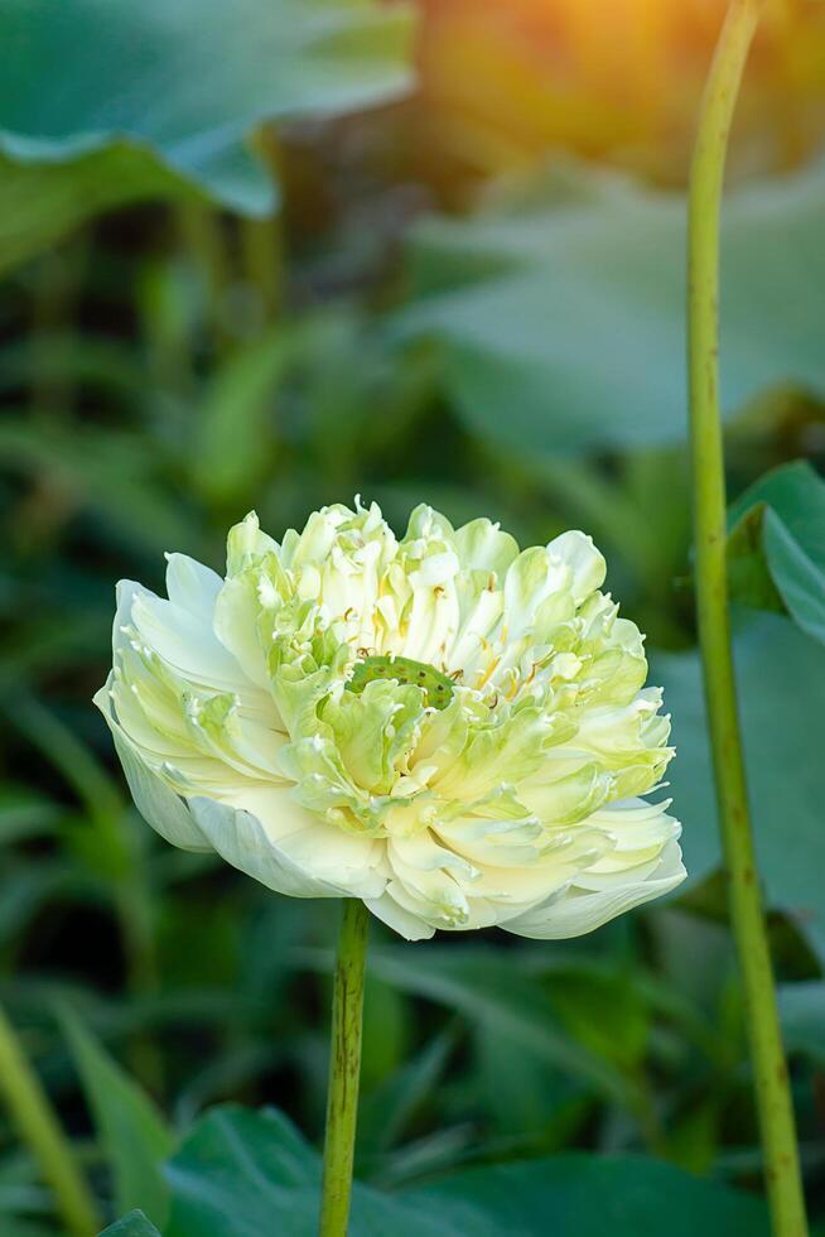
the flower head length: 15 cm
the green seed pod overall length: 3 cm
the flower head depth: 58 cm
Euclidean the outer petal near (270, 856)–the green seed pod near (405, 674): 7 cm
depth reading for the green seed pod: 60 cm
